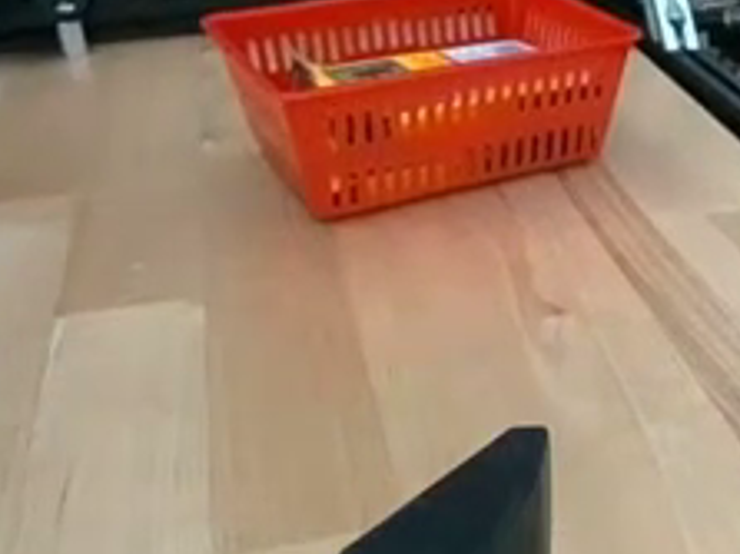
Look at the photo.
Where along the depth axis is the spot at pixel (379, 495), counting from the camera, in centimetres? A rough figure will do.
33 cm

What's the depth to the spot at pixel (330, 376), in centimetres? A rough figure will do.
40 cm

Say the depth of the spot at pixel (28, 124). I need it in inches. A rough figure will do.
25 in

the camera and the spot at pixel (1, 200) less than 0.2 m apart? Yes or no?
no

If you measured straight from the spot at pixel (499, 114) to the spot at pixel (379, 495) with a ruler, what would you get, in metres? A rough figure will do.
0.21 m

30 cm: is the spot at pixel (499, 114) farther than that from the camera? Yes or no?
yes

